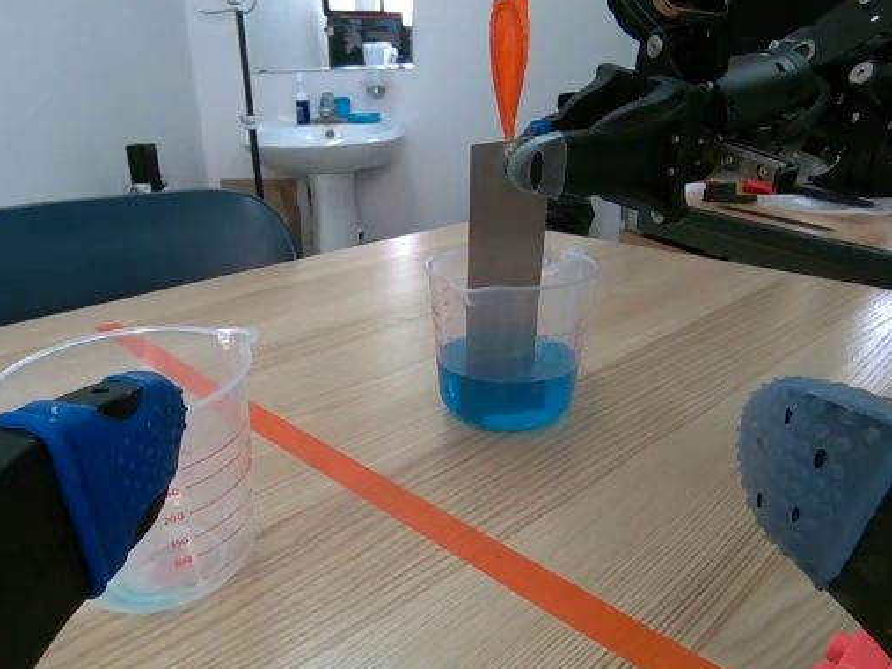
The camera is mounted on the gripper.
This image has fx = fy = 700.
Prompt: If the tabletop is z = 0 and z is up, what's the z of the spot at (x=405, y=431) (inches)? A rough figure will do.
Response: about 0 inches

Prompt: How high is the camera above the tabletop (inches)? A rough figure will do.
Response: about 7 inches

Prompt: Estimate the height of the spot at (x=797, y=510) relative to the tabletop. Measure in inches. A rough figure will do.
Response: about 5 inches

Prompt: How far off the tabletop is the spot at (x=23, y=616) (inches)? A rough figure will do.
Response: about 5 inches

